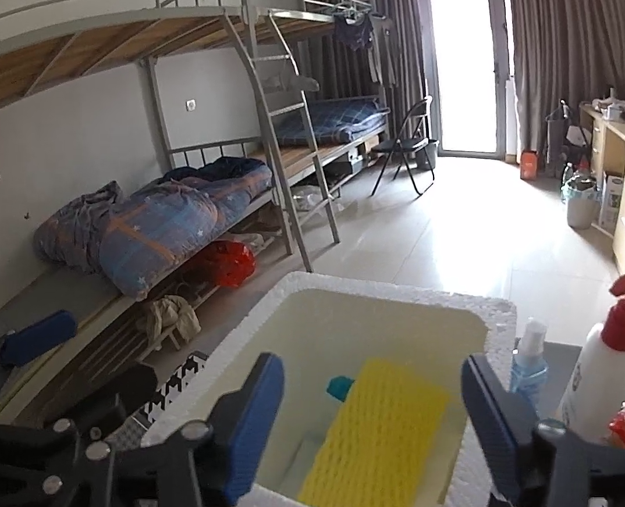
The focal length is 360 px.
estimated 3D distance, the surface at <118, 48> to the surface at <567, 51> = 11.4 feet
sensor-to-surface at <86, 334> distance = 3.7 feet
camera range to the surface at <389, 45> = 10.0 feet
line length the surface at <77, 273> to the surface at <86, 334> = 1.8 feet
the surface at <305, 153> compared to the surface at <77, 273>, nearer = The surface at <77, 273>
